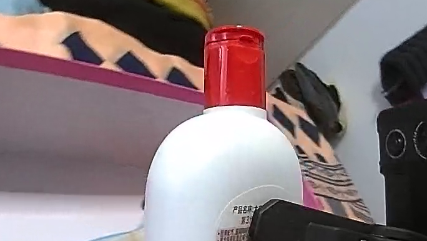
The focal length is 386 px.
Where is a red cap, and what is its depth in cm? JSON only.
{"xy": [235, 68], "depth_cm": 12.8}
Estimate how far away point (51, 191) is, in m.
0.291
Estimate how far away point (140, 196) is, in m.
0.346
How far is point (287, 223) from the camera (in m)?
0.121
